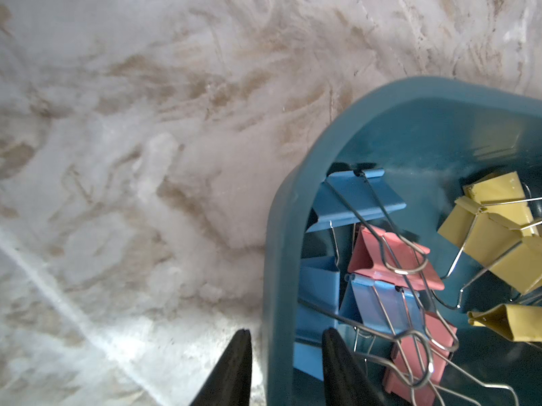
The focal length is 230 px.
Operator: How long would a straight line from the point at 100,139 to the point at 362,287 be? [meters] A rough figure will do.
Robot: I get 0.13 m.
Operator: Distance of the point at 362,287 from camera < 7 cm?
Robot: no
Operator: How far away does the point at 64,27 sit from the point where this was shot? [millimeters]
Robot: About 98 mm from the camera.
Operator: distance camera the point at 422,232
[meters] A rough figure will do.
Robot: Maybe 0.14 m.
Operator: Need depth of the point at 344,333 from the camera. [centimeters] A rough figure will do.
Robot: Its depth is about 12 cm.
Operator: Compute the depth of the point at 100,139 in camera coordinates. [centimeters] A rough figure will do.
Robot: It's 10 cm away.
